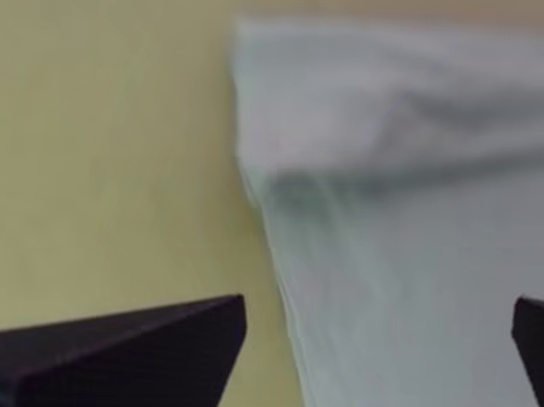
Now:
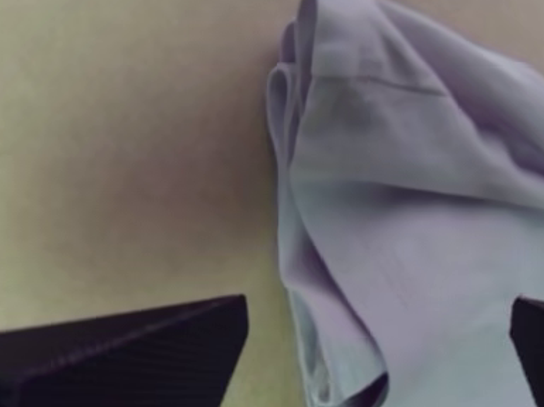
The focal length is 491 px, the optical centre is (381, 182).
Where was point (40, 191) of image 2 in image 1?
[126, 124]
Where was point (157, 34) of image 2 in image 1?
[177, 52]
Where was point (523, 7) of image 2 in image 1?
out of view
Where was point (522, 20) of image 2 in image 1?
out of view
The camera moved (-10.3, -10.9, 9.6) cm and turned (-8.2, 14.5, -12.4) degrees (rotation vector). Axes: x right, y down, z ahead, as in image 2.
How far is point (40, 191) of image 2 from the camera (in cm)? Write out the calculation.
Same point in image 1: (126, 124)
Lens distortion: too large to triangulate
Depth ≈ 11.1 cm
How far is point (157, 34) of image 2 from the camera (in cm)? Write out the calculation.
Same point in image 1: (177, 52)
Lens distortion: too large to triangulate
Depth ≈ 13.7 cm
